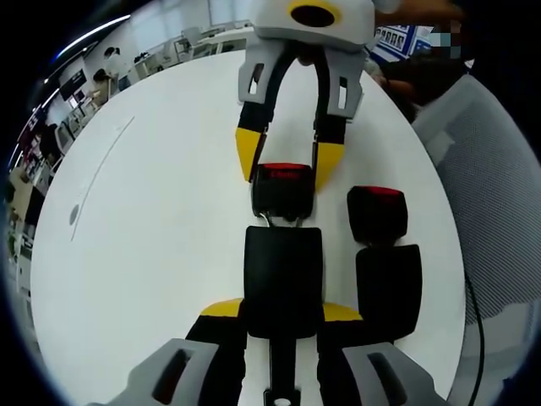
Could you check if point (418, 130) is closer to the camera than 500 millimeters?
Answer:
Yep.
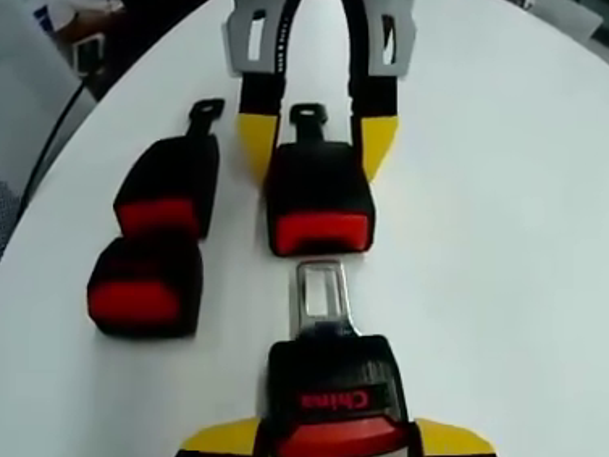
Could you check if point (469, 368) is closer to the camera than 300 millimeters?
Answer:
Yep.
